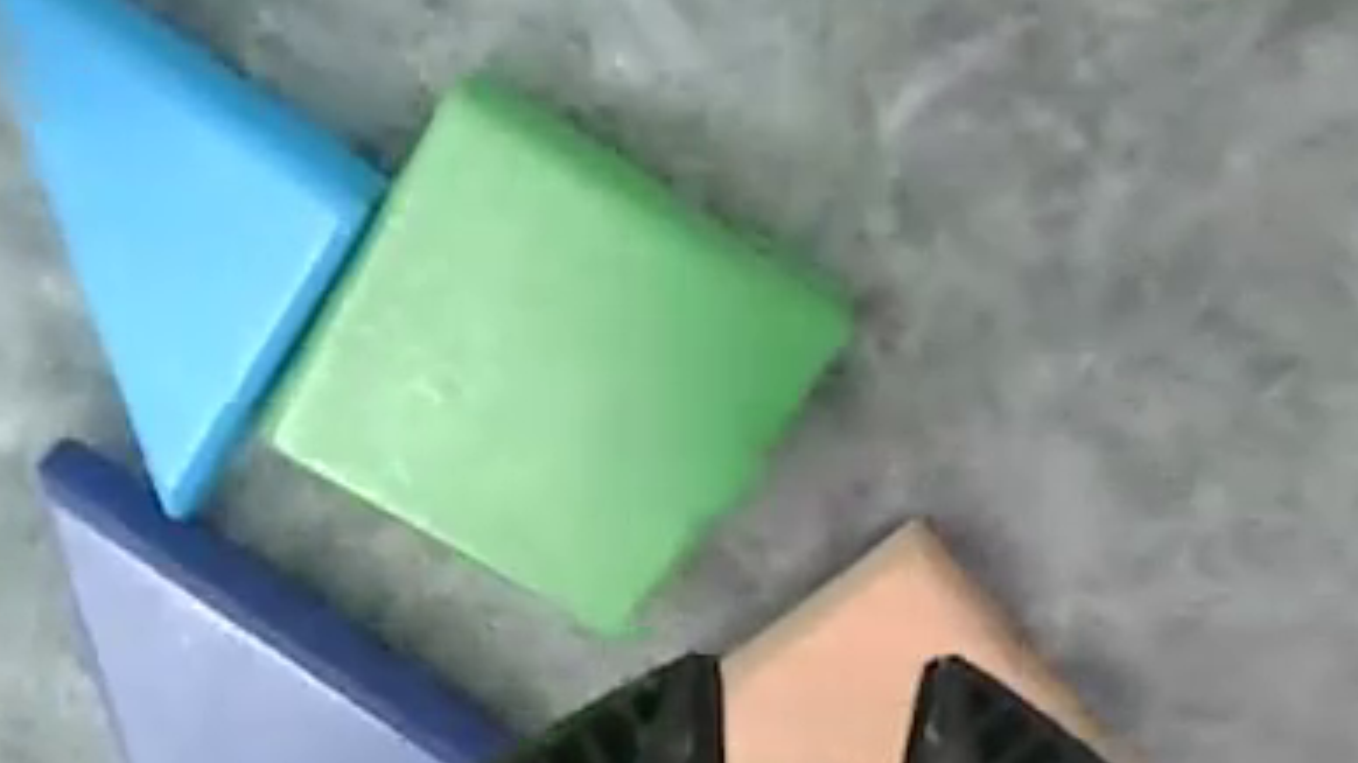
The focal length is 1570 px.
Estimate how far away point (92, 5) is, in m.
0.120
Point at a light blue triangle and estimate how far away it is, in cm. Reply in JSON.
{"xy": [211, 211], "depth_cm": 12.3}
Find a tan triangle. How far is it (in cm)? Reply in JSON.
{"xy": [824, 684], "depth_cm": 14.1}
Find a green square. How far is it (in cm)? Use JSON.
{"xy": [554, 369], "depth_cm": 12.8}
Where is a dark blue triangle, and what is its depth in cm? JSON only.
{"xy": [288, 740], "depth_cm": 14.4}
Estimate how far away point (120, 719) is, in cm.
14.4
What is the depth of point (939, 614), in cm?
13.8
